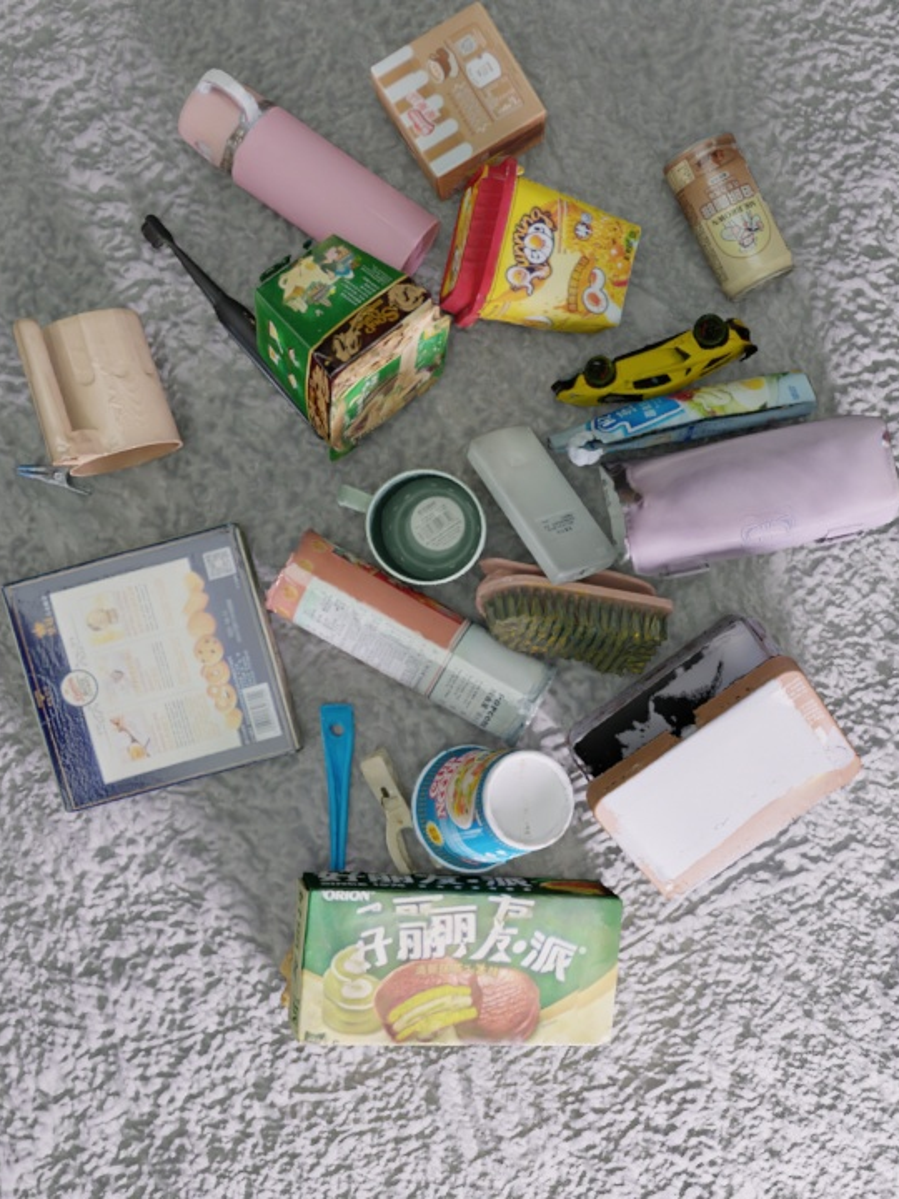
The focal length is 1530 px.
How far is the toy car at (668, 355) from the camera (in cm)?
114.2
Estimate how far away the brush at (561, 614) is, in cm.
113.8
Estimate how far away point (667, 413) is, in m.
1.10
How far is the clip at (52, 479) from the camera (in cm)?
115.6
